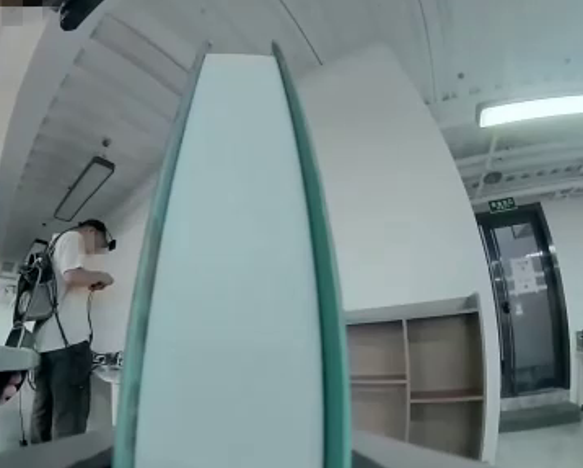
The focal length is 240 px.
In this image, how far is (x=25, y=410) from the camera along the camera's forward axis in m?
0.618

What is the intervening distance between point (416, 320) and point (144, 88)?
2.082m

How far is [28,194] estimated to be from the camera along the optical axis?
6.023 ft

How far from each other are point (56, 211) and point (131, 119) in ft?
4.167

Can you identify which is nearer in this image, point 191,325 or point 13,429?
point 191,325

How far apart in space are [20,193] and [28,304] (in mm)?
2133

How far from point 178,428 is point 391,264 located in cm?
107.3

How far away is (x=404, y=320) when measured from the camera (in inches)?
31.84

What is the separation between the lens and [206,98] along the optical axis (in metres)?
0.110

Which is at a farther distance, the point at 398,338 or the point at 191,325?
the point at 398,338

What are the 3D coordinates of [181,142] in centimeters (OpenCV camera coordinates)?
(-4.2, -3.8, 9.3)

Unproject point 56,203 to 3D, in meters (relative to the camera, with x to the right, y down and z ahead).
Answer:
(-2.638, -0.537, 2.090)

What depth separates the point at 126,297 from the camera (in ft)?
5.875

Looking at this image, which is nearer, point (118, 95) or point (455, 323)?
point (455, 323)

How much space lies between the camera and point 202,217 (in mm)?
77

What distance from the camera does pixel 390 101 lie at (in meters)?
1.294

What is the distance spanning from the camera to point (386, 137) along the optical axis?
1.232 m
